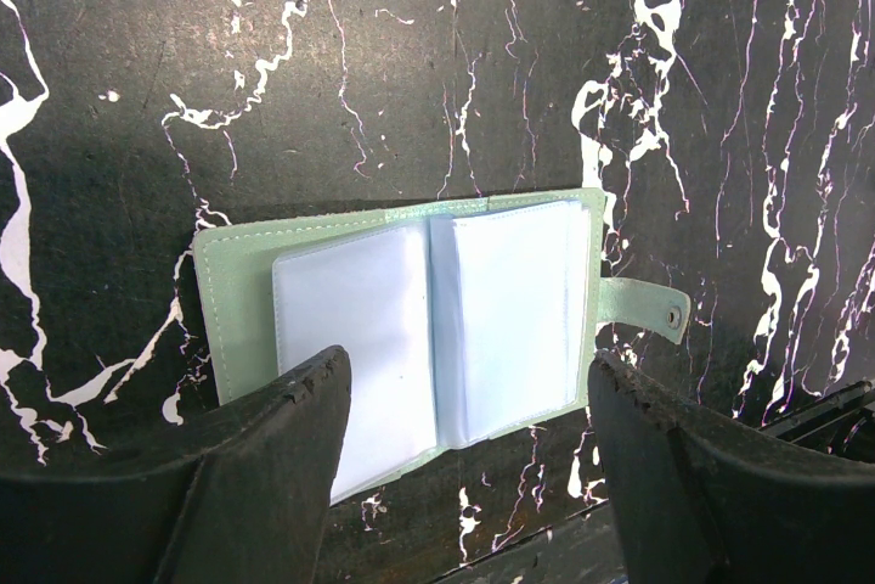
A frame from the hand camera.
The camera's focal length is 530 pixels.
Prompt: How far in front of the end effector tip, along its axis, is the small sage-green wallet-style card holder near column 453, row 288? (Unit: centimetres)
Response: Roughly 4.4 cm ahead of the tips.

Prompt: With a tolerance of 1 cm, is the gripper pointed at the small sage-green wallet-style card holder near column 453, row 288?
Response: No

